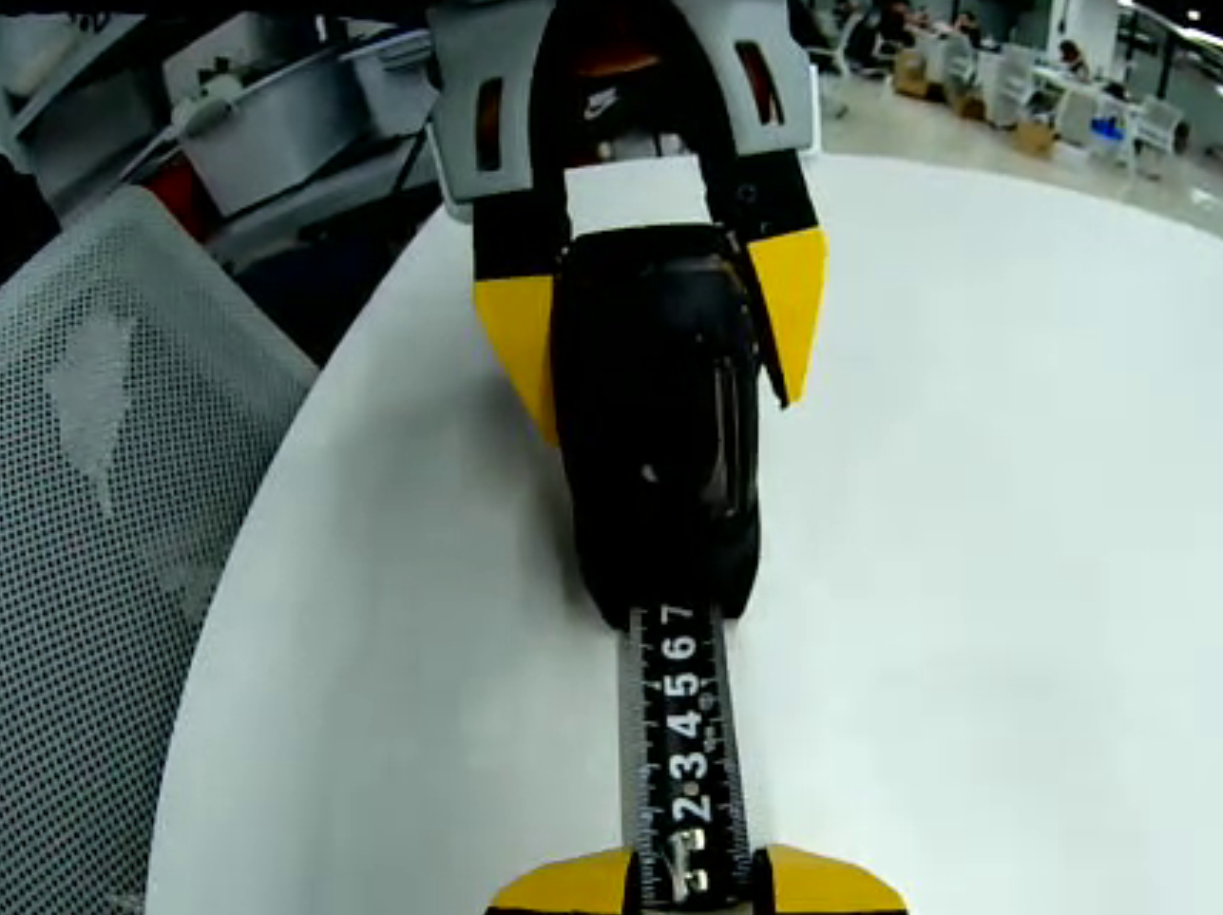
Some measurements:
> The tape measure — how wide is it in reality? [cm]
2.3
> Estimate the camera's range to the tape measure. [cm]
11.4
